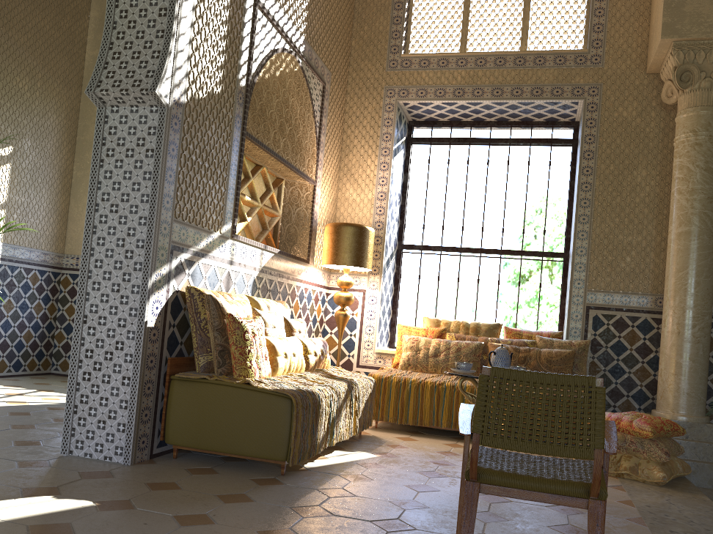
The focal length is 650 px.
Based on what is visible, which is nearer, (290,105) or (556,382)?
(556,382)

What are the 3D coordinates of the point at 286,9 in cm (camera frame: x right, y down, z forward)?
(-86, -316, 816)

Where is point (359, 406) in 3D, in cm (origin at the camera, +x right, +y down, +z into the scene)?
(3, 161, 737)

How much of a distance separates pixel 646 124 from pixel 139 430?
794 centimetres

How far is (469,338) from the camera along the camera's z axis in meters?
9.25

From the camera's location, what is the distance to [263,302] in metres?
7.42

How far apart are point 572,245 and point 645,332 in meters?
1.59

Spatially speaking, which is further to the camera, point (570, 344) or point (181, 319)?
point (570, 344)

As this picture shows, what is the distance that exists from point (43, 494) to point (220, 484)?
128cm

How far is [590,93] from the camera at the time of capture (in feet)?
31.7

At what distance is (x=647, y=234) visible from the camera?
9.23 m

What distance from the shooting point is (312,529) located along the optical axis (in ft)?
13.6

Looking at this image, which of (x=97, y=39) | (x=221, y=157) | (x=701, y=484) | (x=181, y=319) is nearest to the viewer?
(x=181, y=319)

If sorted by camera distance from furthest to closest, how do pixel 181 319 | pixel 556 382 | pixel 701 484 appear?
pixel 701 484, pixel 181 319, pixel 556 382

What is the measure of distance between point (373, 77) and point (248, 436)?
687cm

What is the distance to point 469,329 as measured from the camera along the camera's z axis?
9.48 m

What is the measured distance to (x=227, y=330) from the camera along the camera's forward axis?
6.03m

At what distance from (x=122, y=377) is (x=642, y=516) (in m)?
4.51

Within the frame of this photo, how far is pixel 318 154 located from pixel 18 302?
18.7 feet

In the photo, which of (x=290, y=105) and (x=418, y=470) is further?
(x=290, y=105)

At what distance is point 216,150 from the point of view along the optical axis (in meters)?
6.64

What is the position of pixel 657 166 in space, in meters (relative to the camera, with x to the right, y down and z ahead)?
(4.29, -1.43, 9.31)

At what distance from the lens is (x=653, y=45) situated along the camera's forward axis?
8.97 m
